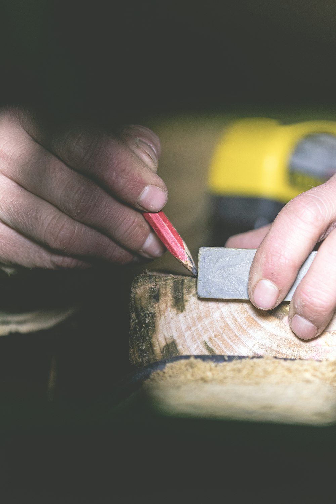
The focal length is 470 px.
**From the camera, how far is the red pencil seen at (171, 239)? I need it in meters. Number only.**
0.22

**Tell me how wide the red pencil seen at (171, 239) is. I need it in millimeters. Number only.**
8

